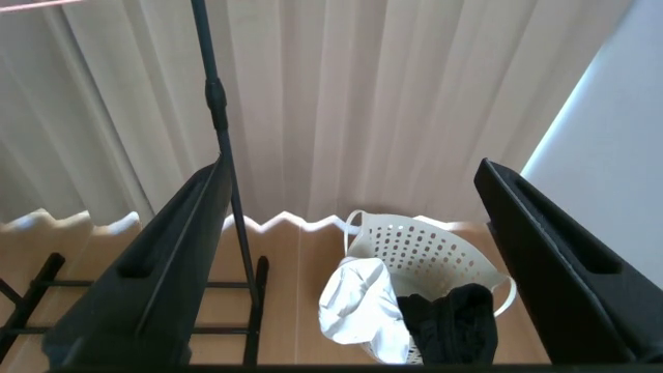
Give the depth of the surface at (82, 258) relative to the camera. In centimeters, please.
125.2
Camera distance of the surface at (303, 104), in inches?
41.2
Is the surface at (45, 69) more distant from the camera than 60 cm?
yes
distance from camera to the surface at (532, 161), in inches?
47.9
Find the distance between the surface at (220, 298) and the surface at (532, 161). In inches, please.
48.3
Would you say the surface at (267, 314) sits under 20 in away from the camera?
no
